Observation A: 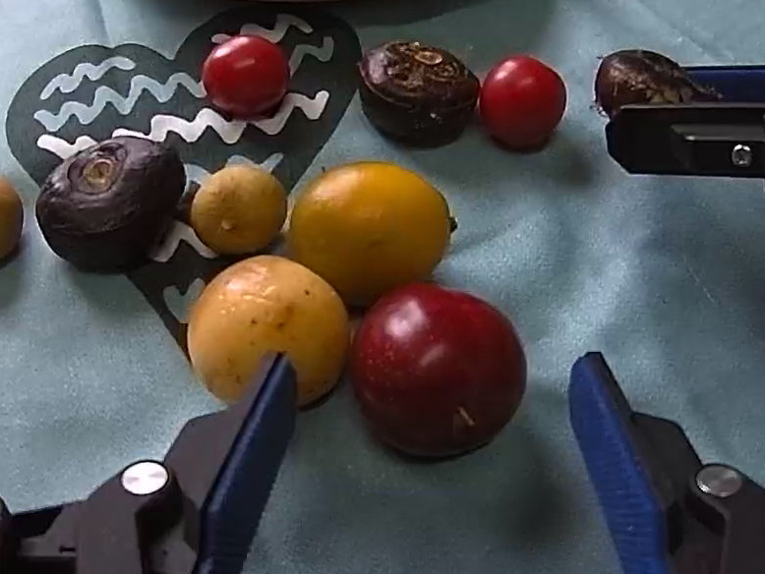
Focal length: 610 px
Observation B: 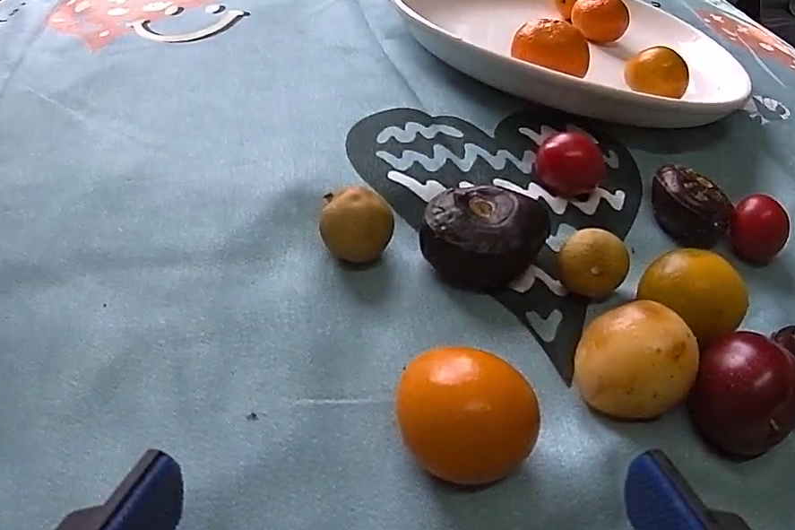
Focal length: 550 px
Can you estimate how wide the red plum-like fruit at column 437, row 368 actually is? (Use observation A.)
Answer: about 0.037 m
